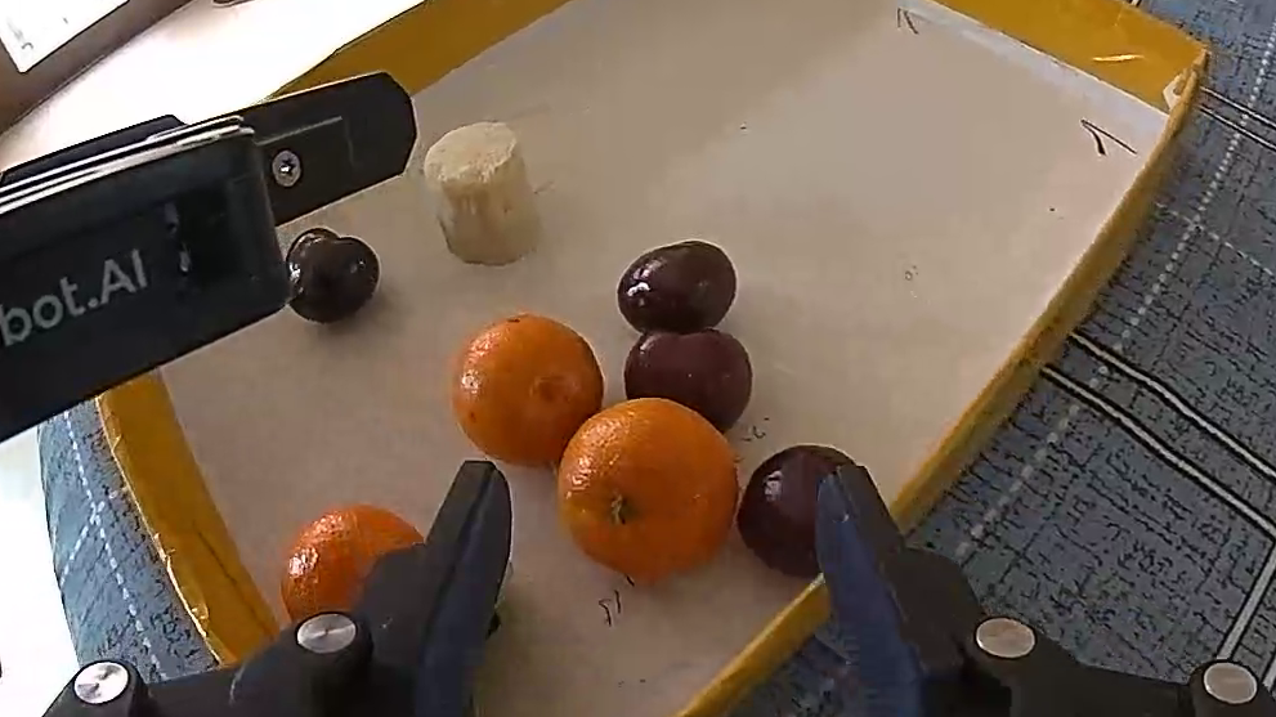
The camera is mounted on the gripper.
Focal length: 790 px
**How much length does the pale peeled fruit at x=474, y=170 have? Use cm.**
4.2 centimeters

